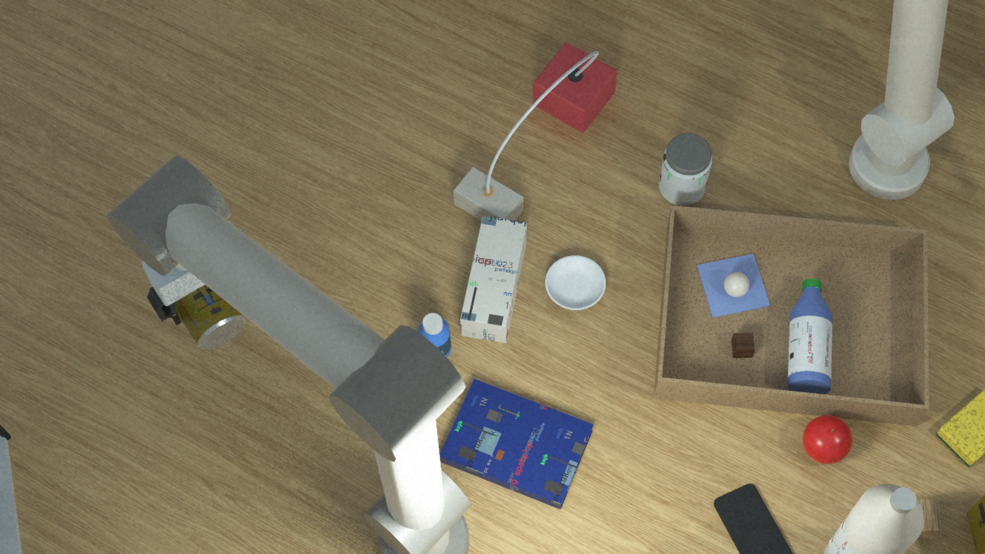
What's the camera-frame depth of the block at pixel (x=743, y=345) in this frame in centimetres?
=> Close to 221 centimeters.
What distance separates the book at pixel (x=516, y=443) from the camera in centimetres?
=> Roughly 215 centimeters from the viewpoint.
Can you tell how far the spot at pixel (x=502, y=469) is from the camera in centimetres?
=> The depth is 214 centimeters.
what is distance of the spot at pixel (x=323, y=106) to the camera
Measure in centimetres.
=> 245 centimeters from the camera.
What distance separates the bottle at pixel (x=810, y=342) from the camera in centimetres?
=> The depth is 217 centimeters.
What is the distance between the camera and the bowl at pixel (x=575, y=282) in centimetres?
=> 229 centimeters or so.
